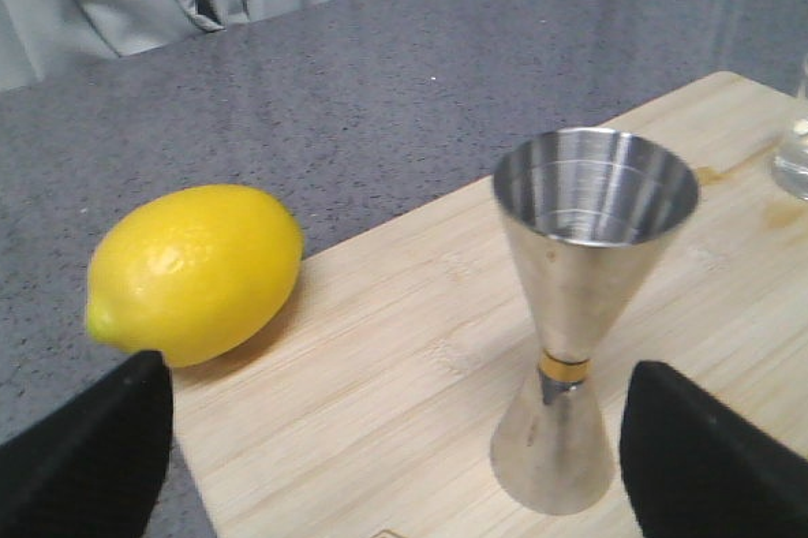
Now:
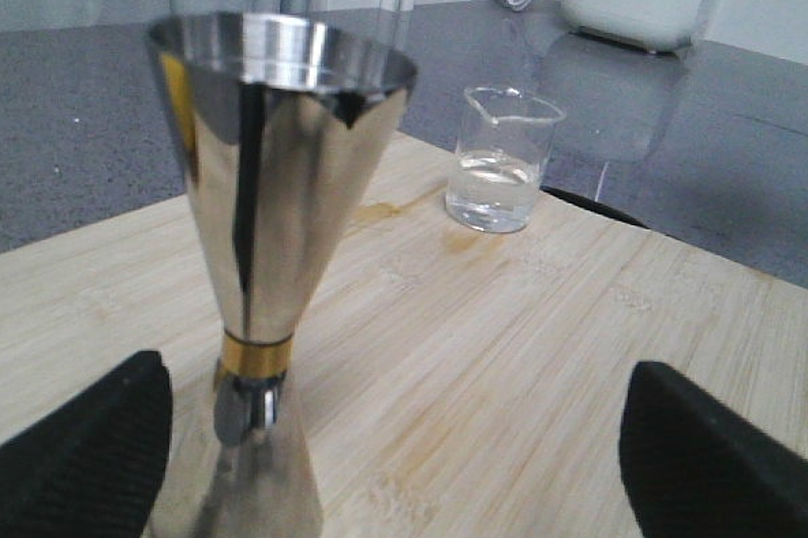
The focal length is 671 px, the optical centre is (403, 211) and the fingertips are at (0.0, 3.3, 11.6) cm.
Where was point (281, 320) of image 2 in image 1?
[581, 352]
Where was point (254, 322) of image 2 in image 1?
[561, 351]
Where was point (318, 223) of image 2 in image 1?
[606, 306]
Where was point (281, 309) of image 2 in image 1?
[581, 346]
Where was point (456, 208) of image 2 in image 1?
[785, 173]
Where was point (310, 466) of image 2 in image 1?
[605, 433]
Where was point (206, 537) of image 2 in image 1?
[530, 470]
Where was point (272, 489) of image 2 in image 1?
[573, 452]
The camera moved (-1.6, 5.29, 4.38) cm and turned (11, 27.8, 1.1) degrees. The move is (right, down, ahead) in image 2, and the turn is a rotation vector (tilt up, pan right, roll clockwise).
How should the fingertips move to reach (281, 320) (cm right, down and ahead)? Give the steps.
Match in image 1: (581, 352)
Lens distortion: small
Without the rotation = (581, 352) rotated by (-11, -27.8, -1.1) degrees = (253, 494)
Parallax in y = 494 - 320 = 174 px
Pixels from centre = 494 - 211 = 283 px
Depth = (focal length * move down - pixels from centre * move ahead) / parallax = (671 * 5.29 - 283 * 4.38) / 174 = (3549.59 - 1239.54) / 174 = 2310.05 / 174 = 13.3 cm
Right of the camera = (x - centre x) * depth / focal length = (281 - 403) * 13.3 / 671 = -2.4 cm
Down from the camera = (y - centre y) * depth / focal length = (320 - 211) * 13.3 / 671 = 2.2 cm
From the fingertips = (right, down, depth) - fingertips = (-2.4, 2.2, 13.3) - (0.0, 3.3, 11.6) = (-2.4, -1.1, 1.7) cm
If I closed now, would that point be between the fingertips? no
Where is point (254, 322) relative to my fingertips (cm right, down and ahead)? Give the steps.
Match in image 1: (561, 351)
Lens distortion: small
Without the rotation = (561, 351) rotated by (-11, -27.8, -1.1) degrees = (232, 496)
Parallax in y = 496 - 322 = 174 px
Pixels from centre = 496 - 211 = 285 px
Depth = (focal length * move down - pixels from centre * move ahead) / parallax = (671 * 5.29 - 285 * 4.38) / 174 = (3549.59 - 1248.3) / 174 = 2301.29 / 174 = 13.2 cm
Right of the camera = (x - centre x) * depth / focal length = (254 - 403) * 13.2 / 671 = -2.9 cm
Down from the camera = (y - centre y) * depth / focal length = (322 - 211) * 13.2 / 671 = 2.2 cm
From the fingertips = (right, down, depth) - fingertips = (-2.9, 2.2, 13.2) - (0.0, 3.3, 11.6) = (-2.9, -1.1, 1.6) cm
If I closed now, would that point be between the fingertips? no
